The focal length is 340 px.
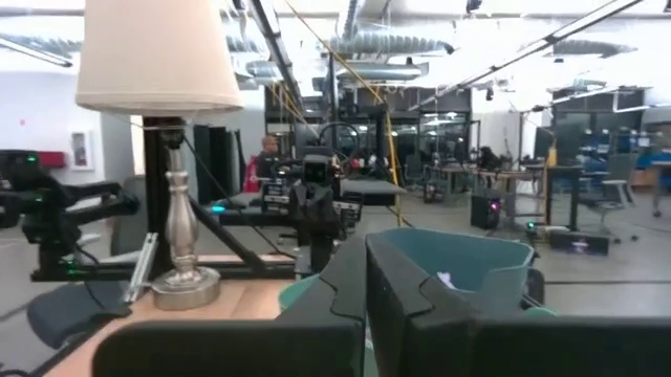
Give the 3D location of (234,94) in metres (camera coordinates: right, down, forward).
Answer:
(-0.170, -0.167, 0.588)

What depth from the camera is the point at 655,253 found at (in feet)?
11.918

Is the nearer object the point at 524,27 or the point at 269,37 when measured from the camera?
the point at 269,37

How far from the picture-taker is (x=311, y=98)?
5.563 metres

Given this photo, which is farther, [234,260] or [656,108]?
[656,108]

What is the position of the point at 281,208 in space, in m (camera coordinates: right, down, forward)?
(-0.094, 0.033, 0.627)

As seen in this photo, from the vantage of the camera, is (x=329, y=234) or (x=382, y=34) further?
(x=382, y=34)

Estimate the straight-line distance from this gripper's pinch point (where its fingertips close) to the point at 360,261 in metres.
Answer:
0.027

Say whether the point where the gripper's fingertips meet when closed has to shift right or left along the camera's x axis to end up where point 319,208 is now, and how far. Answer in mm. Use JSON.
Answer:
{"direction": "left", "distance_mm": 33}

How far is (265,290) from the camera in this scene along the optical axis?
2.302 feet

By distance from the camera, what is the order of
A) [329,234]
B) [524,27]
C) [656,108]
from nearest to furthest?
[329,234] < [524,27] < [656,108]

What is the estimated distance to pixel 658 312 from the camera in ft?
7.808

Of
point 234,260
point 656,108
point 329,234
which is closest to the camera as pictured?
point 329,234

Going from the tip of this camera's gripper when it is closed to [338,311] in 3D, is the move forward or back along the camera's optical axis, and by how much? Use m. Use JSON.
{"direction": "back", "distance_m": 0.049}

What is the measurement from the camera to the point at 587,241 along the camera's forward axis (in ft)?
12.122

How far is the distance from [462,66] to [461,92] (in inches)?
26.62

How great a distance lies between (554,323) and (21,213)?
3.080ft

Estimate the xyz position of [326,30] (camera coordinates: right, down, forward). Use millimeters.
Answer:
(-82, -2247, 4739)

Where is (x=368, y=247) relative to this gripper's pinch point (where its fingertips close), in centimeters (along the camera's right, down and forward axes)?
(-0.1, -0.3, -1.6)

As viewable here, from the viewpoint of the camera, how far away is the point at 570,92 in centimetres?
529.5

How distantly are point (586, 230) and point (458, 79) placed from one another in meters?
2.890

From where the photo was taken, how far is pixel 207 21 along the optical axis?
0.542 metres

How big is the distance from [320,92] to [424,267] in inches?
203.65

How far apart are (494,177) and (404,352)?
5.531m

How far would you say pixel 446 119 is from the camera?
19.490ft

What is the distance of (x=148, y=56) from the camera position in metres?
0.491

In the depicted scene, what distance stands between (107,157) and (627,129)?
7930 mm
